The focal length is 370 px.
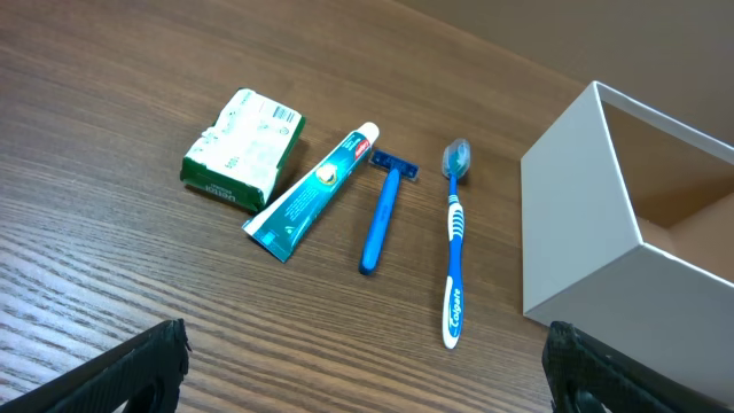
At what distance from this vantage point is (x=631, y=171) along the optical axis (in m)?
0.365

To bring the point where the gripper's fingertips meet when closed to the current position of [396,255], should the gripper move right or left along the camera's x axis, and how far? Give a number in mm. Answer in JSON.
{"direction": "right", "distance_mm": 21}

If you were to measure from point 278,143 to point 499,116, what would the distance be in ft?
0.937

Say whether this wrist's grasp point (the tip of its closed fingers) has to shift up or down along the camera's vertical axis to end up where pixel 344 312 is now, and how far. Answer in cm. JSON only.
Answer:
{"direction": "down", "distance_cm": 3.1}

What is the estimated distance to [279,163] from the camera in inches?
9.91

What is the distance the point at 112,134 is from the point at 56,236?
0.273 feet

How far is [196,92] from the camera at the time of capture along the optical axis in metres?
0.303

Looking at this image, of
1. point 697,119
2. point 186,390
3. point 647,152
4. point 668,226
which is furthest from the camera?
point 697,119

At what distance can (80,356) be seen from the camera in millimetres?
175

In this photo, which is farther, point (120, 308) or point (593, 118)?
point (593, 118)

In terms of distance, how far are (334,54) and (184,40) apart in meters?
0.147

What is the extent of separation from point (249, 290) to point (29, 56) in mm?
244

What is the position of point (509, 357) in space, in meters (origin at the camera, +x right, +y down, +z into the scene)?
(0.095, 0.100, 0.248)

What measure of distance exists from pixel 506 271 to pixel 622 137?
0.178 metres

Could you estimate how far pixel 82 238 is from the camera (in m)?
0.207

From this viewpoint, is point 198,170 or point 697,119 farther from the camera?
point 697,119

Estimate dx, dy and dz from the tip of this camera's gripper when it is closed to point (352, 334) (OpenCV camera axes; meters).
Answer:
(-0.008, 0.042, 0.129)

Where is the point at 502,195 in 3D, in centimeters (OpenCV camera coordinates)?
(12.6, -1.2, 35.0)

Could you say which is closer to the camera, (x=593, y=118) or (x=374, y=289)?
(x=374, y=289)

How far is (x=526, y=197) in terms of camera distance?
338mm

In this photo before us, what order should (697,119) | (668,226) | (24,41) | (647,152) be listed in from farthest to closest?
(697,119) → (668,226) → (647,152) → (24,41)

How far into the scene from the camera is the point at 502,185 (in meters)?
0.359

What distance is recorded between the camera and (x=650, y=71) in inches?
21.94

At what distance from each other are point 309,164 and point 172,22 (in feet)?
0.670

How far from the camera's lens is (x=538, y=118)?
1.524 feet

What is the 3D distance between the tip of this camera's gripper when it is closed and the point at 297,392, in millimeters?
125

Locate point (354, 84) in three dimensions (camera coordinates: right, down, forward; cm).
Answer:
(-1.4, -12.6, 38.0)
